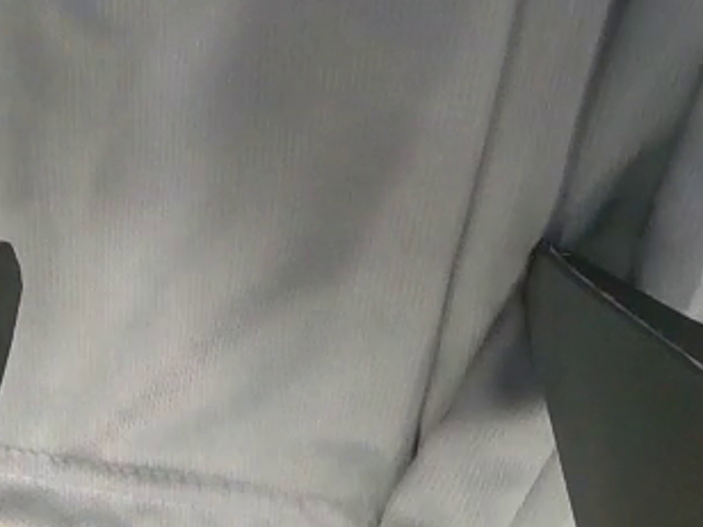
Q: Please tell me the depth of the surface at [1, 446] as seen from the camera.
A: 20.2 cm.
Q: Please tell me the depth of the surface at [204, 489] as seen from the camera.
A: 20.3 cm.
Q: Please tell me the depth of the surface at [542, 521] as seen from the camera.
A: 18.6 cm.
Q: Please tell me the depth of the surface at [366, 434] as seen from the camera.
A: 18.2 cm.
